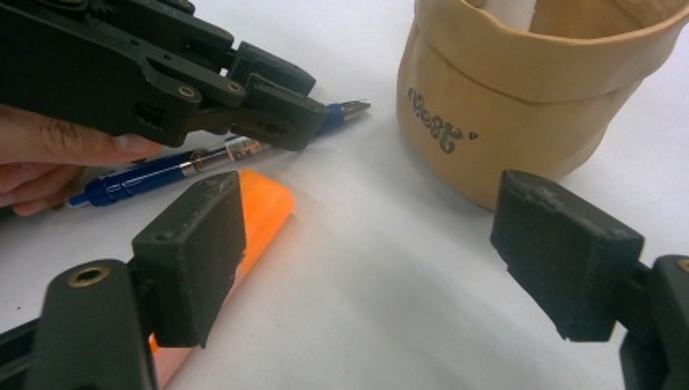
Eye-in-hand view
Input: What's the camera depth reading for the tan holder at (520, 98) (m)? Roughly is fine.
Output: I'd say 0.10 metres.
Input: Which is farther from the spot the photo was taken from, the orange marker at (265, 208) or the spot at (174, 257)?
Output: the orange marker at (265, 208)
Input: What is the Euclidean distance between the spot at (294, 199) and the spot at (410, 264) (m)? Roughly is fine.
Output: About 0.06 metres.
